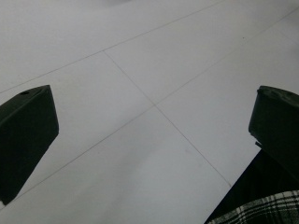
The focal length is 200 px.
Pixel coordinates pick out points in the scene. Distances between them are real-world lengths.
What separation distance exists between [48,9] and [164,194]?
0.849 feet

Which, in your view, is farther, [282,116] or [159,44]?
[159,44]

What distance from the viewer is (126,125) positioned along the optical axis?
19.7 centimetres

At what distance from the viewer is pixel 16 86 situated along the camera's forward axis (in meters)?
0.19

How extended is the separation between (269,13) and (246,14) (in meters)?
0.06

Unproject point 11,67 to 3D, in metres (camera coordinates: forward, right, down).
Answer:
(0.196, -0.139, -0.045)

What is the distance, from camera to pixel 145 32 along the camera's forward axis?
277 mm

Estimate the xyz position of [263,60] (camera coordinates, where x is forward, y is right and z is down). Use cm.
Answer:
(31.2, 17.0, -7.8)

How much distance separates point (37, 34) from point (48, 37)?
1.3cm

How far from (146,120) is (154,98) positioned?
31 mm

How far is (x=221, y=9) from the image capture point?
1.177 feet

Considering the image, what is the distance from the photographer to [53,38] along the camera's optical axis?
0.23m

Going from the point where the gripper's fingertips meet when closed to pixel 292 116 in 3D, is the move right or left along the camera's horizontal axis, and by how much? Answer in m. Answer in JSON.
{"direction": "right", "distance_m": 0.048}

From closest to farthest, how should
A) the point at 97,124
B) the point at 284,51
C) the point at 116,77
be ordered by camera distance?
the point at 97,124
the point at 116,77
the point at 284,51

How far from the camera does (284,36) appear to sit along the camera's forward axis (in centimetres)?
36.4

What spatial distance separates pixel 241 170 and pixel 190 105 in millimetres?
83

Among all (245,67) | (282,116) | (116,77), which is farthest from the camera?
(245,67)

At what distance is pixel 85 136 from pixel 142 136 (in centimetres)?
5.3

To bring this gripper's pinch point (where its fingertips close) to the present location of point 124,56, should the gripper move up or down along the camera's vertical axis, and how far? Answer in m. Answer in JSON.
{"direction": "up", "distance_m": 0.063}

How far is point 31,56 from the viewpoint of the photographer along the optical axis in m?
0.21

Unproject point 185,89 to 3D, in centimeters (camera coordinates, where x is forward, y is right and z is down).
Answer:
(24.2, 4.2, -2.7)

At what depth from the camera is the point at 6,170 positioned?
60 mm

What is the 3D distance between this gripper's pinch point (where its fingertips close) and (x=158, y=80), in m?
0.14

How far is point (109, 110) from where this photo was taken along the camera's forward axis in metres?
0.20

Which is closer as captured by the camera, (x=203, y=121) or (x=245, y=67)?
(x=203, y=121)

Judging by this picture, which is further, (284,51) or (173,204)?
(284,51)

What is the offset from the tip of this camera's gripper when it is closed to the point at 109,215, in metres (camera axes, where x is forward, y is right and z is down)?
(0.046, -0.030, 0.084)
